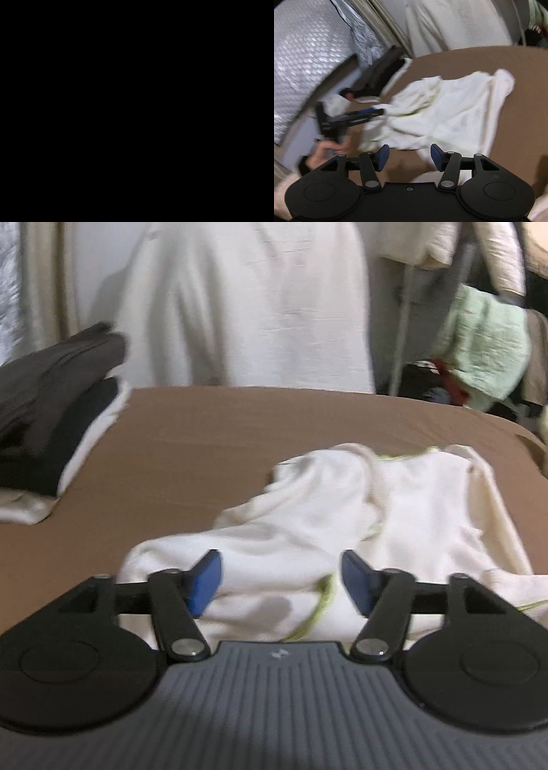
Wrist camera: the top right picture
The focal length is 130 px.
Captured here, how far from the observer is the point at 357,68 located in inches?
49.81

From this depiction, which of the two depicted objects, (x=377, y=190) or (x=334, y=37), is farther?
(x=334, y=37)

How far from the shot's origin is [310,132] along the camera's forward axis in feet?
3.60

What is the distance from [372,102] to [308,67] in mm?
775

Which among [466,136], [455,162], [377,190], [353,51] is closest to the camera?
[377,190]

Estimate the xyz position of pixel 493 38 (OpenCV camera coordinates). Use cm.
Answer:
(56.7, -51.3, 55.8)

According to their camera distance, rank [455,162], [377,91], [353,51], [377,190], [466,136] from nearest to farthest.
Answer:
1. [377,190]
2. [455,162]
3. [466,136]
4. [377,91]
5. [353,51]

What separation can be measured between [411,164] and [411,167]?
12 mm

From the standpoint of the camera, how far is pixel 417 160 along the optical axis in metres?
0.31

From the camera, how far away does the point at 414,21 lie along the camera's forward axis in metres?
0.86

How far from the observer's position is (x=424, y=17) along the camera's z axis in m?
0.74

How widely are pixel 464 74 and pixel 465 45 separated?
1.437 ft

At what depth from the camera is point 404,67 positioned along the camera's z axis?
785 mm

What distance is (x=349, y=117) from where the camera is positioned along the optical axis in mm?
312

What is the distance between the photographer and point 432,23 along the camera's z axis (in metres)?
0.73

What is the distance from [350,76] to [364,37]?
46.8cm

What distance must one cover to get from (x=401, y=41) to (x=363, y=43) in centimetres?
44.2

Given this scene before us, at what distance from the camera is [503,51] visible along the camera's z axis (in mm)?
426

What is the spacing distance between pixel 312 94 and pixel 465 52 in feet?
4.41

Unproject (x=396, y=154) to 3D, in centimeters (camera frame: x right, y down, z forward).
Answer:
(-3.1, 11.3, 35.4)

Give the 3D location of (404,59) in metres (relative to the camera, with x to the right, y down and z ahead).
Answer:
(-0.020, -0.391, 0.795)

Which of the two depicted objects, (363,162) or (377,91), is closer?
(363,162)

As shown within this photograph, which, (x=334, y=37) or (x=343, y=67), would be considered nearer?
(x=334, y=37)
